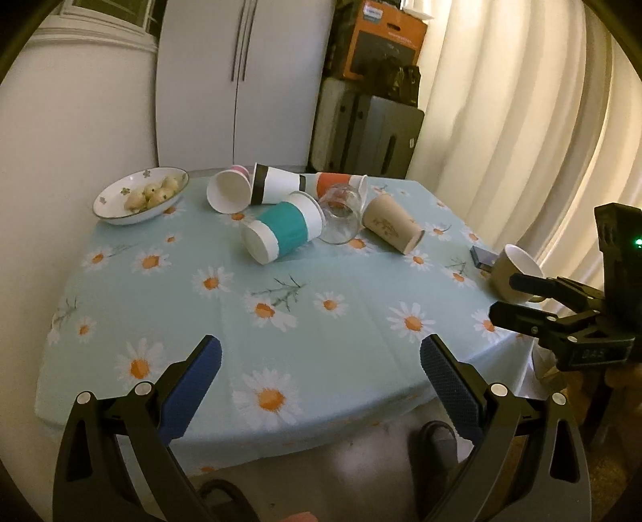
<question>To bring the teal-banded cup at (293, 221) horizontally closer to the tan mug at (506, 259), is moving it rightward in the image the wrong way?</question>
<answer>no</answer>
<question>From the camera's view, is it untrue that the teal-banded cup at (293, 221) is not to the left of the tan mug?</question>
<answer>yes</answer>
